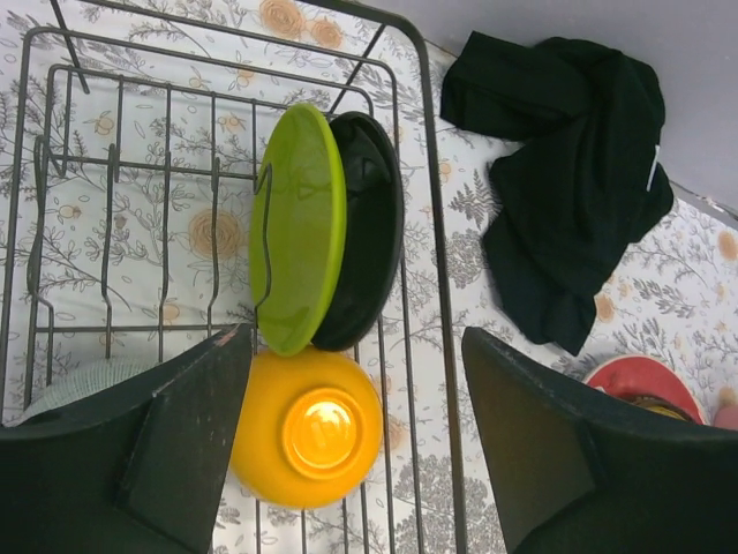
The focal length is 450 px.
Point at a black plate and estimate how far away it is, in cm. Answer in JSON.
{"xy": [375, 210], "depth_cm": 24.9}
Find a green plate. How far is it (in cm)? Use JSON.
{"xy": [301, 187], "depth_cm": 24.4}
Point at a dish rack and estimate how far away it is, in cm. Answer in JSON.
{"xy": [83, 62], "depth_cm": 31.8}
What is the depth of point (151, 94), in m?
0.33
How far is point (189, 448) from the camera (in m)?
0.10
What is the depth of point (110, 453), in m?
0.07
